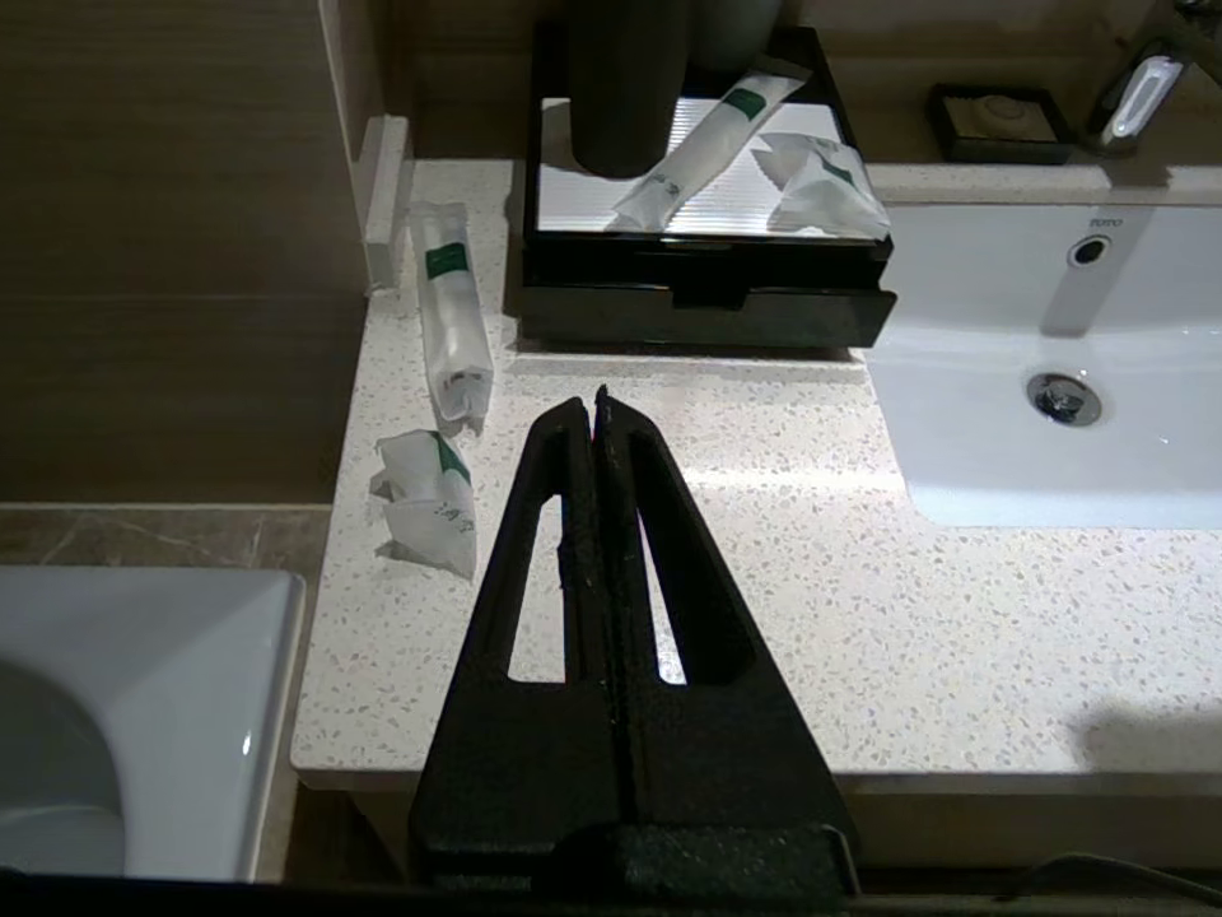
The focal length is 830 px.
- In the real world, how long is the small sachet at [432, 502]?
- The estimated length of the small sachet at [432, 502] is 2.7 inches.
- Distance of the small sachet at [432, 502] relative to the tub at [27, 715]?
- The estimated distance from the small sachet at [432, 502] to the tub at [27, 715] is 20.9 inches.
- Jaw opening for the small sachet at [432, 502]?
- The breadth of the small sachet at [432, 502] is about 1.8 inches.
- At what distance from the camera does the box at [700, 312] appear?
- By my estimate, the box at [700, 312] is 18.8 inches from the camera.
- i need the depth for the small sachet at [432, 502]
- The small sachet at [432, 502] appears at a camera distance of 15.8 inches.
